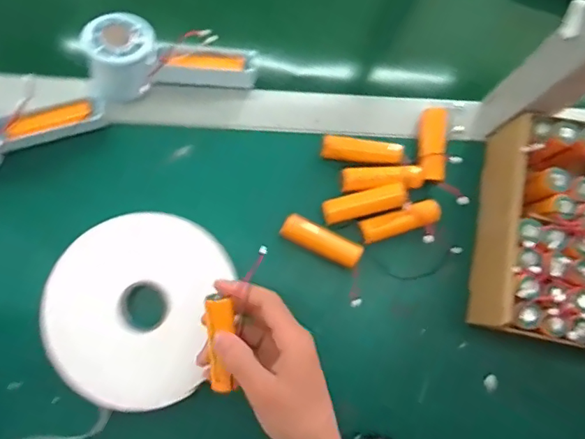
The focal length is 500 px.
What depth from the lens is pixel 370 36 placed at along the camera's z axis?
105.9cm

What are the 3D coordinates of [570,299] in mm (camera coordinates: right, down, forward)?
(217, 62, 401)

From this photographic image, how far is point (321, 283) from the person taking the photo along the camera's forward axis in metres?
0.462

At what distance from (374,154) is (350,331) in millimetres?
161

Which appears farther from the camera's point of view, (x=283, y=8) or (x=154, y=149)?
(x=283, y=8)

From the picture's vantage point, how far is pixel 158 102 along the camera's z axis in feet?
1.572

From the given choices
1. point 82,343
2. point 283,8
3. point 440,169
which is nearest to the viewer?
point 82,343

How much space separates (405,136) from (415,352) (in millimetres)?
201

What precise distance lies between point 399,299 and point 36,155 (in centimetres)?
36.2

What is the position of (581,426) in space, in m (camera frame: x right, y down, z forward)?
(0.257, 0.184, 0.463)

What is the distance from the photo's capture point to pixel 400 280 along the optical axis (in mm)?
463

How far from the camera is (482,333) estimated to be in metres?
0.466

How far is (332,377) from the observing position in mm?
449

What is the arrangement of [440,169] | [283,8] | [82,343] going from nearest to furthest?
[82,343]
[440,169]
[283,8]

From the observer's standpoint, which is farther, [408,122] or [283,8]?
[283,8]

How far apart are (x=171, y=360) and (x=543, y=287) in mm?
308

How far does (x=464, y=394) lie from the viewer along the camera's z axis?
1.503 feet

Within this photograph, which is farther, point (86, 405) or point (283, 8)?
point (283, 8)

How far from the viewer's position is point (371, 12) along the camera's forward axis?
103.3 centimetres

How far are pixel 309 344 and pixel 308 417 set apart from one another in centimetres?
4.9

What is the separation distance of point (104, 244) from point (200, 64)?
0.185m

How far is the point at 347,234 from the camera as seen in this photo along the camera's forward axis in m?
0.467

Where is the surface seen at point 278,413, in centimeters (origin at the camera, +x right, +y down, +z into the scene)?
(-1.0, 13.4, 35.6)
